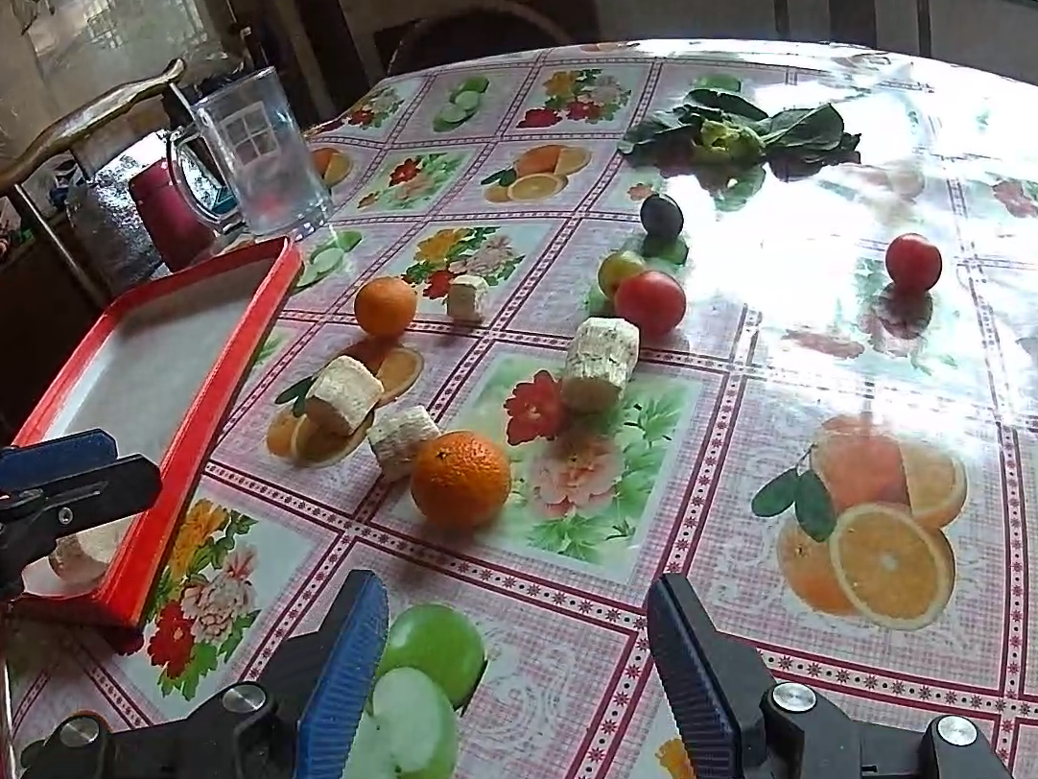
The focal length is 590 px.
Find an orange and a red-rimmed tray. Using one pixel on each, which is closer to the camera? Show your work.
Orange: at (458, 469), depth ≈ 20.3 cm
Red-rimmed tray: at (159, 365), depth ≈ 37.9 cm
Depths: 20.3 < 37.9
Answer: orange
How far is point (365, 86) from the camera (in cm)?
169.9
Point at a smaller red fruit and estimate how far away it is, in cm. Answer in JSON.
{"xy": [916, 262], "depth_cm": 23.1}
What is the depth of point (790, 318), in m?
0.255
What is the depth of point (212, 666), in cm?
20.0
